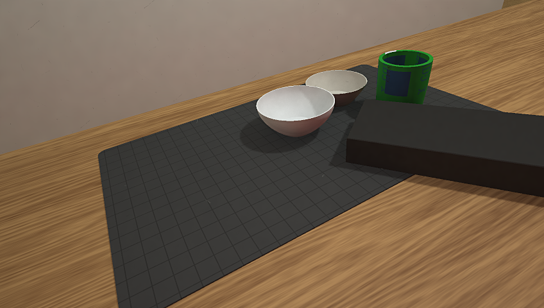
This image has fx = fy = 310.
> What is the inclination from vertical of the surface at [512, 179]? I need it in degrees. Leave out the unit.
0
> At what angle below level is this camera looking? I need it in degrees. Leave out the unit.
35
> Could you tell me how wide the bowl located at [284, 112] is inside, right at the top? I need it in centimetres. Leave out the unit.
10.7
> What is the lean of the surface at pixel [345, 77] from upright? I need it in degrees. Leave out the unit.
31
